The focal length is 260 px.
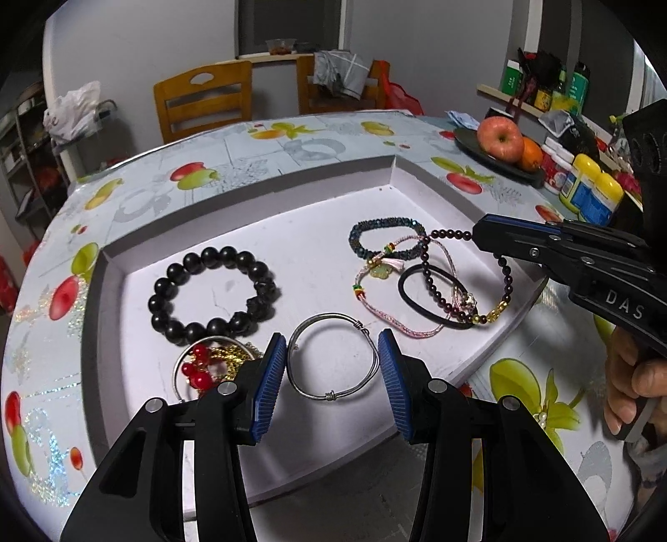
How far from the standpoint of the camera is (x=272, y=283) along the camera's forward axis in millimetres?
161

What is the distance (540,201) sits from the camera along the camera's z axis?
1.013ft

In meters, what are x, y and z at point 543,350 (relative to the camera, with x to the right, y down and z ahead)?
(0.163, 0.058, 0.144)

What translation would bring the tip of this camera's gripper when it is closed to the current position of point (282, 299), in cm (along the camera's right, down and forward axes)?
(-3.3, -1.9, 3.4)

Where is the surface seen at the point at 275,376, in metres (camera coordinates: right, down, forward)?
(-0.024, 0.041, 0.097)

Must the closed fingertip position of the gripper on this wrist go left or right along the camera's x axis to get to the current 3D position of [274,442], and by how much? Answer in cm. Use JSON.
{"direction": "left", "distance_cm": 3.0}

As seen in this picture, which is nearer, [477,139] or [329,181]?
[329,181]

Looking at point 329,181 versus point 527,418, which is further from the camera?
point 329,181

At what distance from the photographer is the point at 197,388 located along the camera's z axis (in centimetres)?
10.5

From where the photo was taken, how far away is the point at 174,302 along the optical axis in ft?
0.512

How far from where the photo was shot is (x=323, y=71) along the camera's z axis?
80.4 centimetres

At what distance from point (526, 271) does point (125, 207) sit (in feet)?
1.419

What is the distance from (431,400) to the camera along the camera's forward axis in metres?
0.071

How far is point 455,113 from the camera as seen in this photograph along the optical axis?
508 mm

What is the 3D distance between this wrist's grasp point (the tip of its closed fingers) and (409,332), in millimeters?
51

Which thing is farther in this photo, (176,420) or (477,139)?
(477,139)

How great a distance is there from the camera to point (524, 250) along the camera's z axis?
0.106 meters

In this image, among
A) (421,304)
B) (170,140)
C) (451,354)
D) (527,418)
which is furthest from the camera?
(170,140)

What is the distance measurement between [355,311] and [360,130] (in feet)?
1.226

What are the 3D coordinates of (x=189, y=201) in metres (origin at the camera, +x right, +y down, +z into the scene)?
(-0.158, -0.081, 0.242)

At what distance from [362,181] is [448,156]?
223 mm

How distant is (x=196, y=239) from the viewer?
0.190 meters

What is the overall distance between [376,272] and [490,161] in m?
0.339

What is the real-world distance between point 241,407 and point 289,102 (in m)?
1.295

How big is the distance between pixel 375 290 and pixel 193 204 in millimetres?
153

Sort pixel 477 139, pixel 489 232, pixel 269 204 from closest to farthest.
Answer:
pixel 489 232 → pixel 269 204 → pixel 477 139

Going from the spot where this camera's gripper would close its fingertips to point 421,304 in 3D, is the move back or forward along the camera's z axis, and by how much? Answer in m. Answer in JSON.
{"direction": "forward", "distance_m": 0.037}
